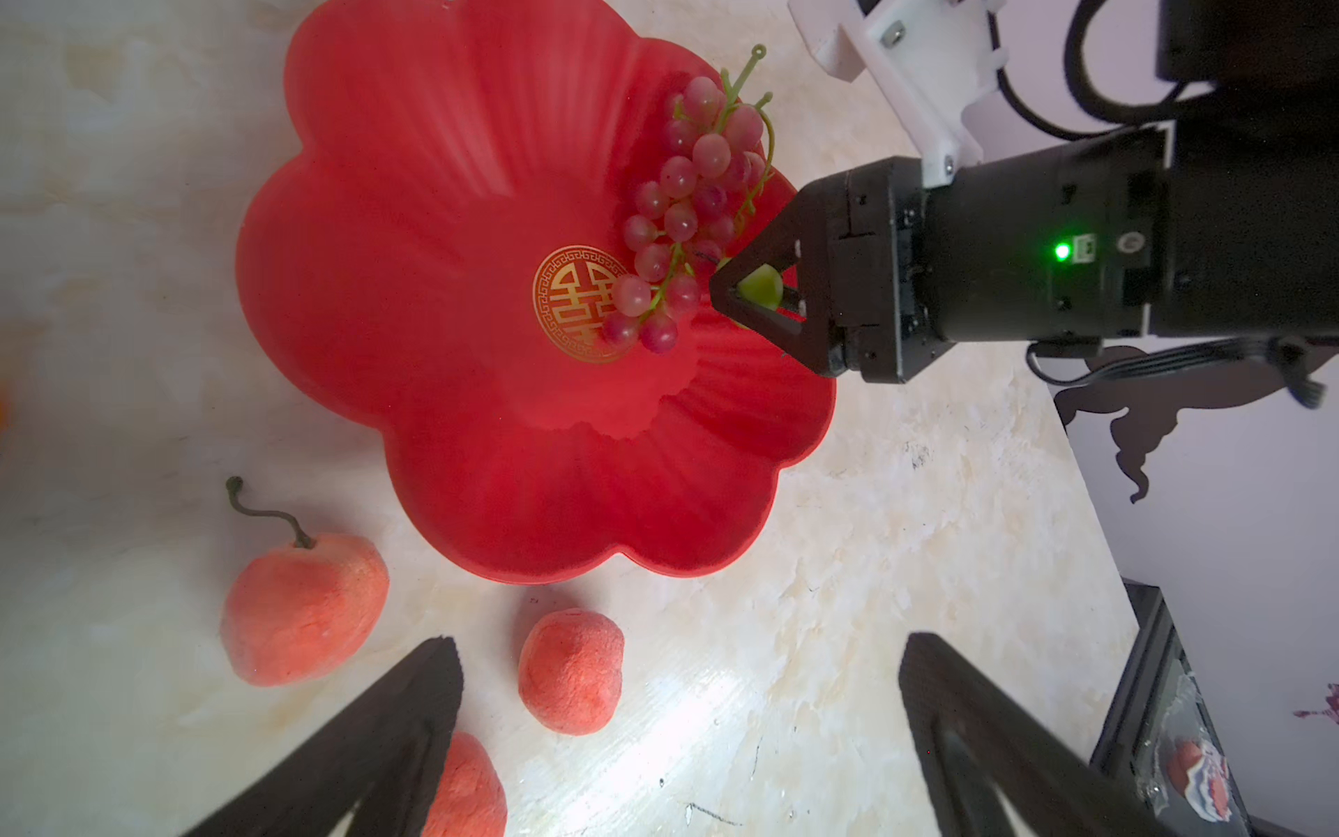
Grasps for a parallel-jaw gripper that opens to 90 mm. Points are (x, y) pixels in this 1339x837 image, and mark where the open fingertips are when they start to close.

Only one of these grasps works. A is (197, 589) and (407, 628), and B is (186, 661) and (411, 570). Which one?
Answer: A

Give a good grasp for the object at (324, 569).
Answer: [[220, 507], [384, 666]]

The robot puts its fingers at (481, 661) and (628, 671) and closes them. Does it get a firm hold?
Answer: Yes

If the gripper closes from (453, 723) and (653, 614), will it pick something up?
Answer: Yes

